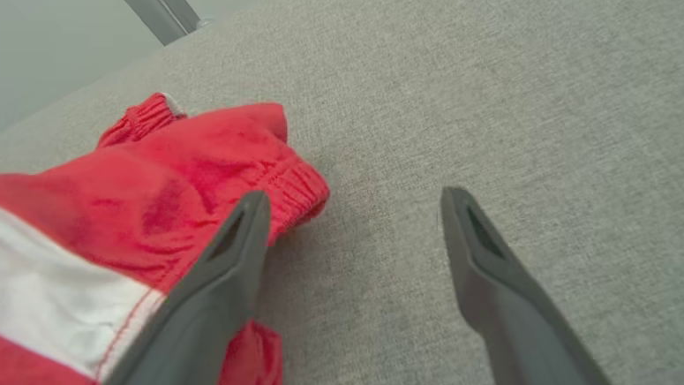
the surface at (82, 316) depth estimate: 102 mm.
the surface at (116, 219) depth estimate: 124 mm.
the surface at (388, 233) depth estimate: 165 mm.
the surface at (87, 276) depth estimate: 105 mm.
the surface at (372, 225) depth estimate: 169 mm.
the surface at (121, 187) depth estimate: 131 mm.
